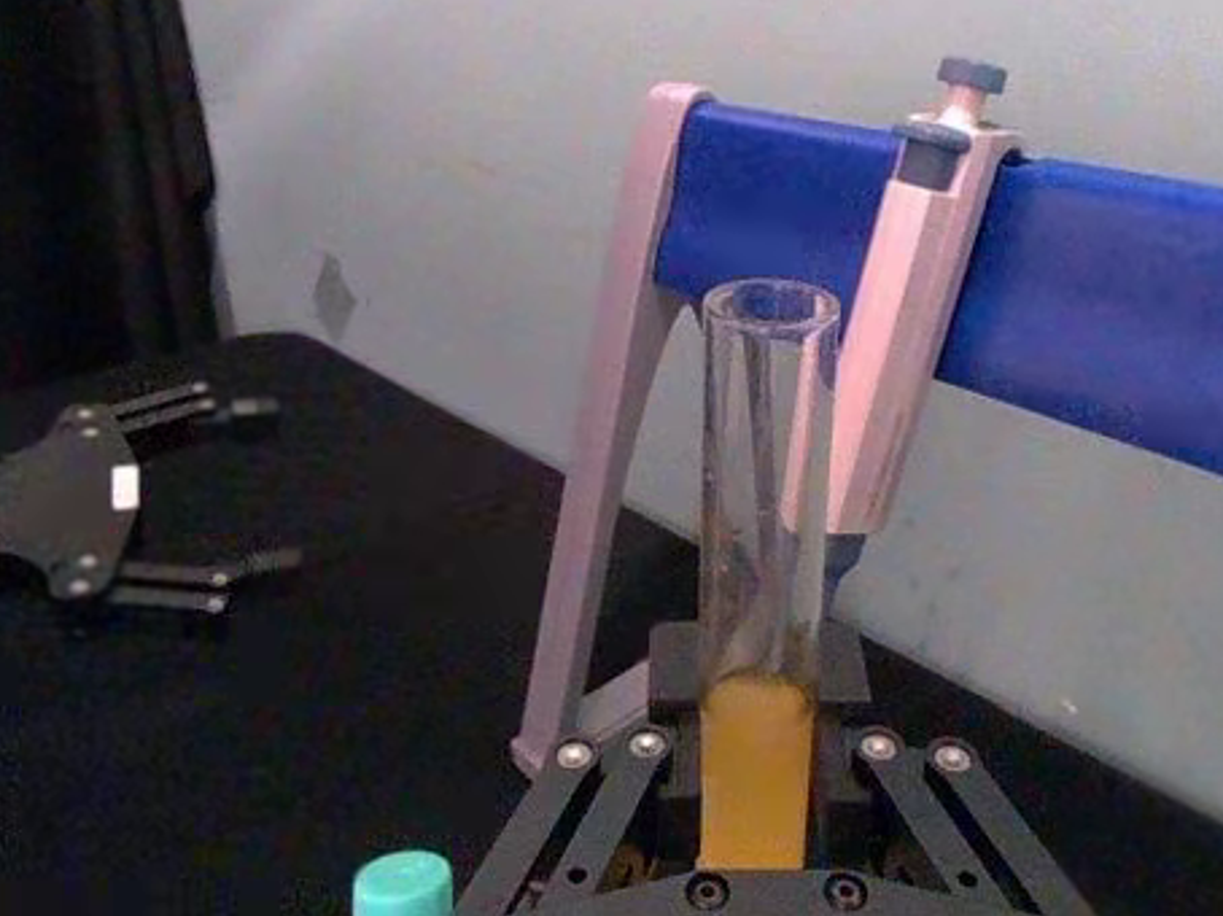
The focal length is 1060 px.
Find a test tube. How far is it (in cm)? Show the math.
Location: (739, 761)
Edge pixels: (702, 573), (823, 575)
Size in the image = sqrt((823 - 702)**2 + (575 - 573)**2) = 121 px
Real size ~ 1.5 cm
Distance = focal length * real size / size in the image = 1060 * 1.5 / 121 = 13.1 cm
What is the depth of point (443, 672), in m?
0.490
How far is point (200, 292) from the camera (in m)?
0.981
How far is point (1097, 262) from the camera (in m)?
0.279
